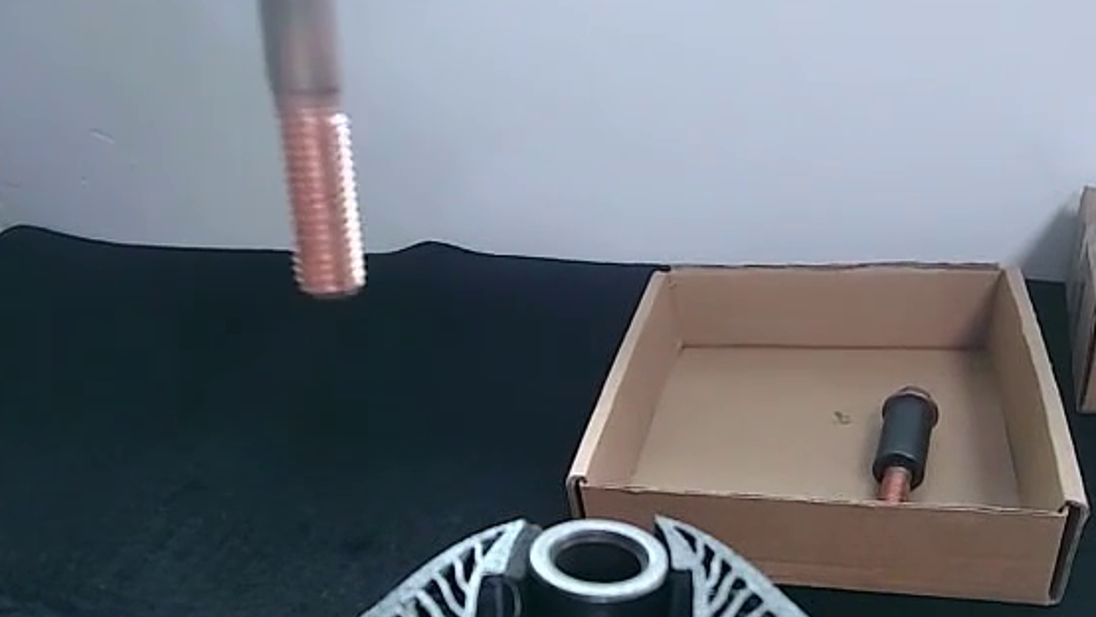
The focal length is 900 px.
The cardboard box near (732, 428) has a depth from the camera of 37 cm.
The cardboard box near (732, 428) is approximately 15 cm in width.
